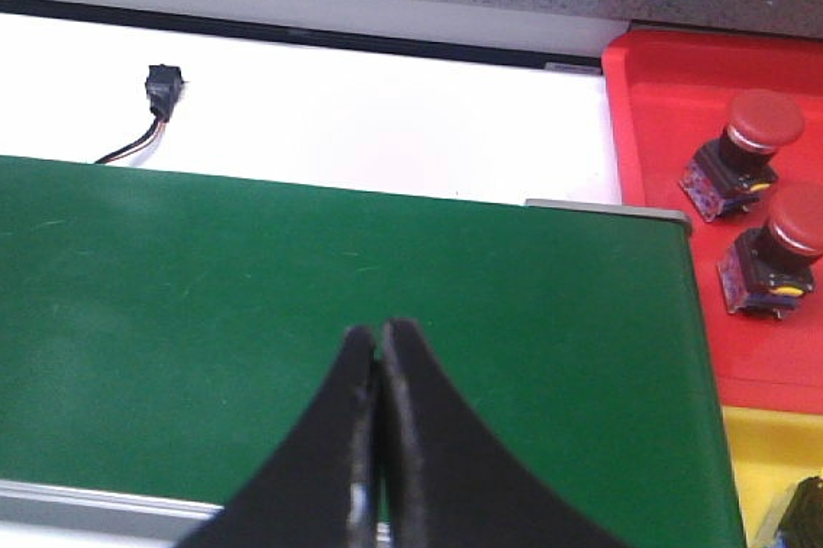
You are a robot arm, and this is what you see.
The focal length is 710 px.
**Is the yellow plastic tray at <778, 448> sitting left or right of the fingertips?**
Right.

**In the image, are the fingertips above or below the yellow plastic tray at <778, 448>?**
Above.

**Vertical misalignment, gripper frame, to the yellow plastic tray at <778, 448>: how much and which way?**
Down 157 millimetres.

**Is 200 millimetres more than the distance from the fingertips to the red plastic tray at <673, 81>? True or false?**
False.

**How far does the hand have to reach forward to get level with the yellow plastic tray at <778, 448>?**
169 millimetres.

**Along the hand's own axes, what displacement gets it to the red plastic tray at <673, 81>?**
Right 194 millimetres / down 33 millimetres / forward 378 millimetres.

